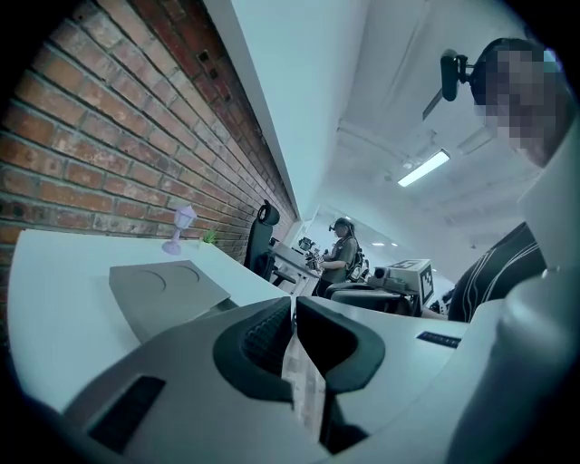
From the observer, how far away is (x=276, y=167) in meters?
1.079

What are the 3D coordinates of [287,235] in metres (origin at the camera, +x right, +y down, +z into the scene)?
(-0.077, 0.107, 3.323)

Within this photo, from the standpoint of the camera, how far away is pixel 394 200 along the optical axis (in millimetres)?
2922

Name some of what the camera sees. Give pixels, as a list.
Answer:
- lid (163, 286)

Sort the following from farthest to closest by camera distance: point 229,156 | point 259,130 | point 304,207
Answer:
1. point 304,207
2. point 259,130
3. point 229,156

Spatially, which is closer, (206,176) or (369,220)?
(206,176)

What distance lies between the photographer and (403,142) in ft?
4.511

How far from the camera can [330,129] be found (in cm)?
142.3

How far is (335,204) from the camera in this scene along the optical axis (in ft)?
11.208

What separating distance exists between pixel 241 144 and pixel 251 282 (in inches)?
26.57

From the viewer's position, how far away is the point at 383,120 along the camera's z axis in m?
1.283

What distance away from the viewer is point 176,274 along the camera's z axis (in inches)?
10.89

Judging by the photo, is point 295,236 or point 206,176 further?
point 295,236

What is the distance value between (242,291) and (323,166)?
246.0 centimetres

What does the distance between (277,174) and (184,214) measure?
93.4cm

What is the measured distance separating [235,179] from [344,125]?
1.952 m

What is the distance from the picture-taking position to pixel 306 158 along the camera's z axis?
1233 mm

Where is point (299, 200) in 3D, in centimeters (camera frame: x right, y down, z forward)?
(12.3, -43.1, 192.1)
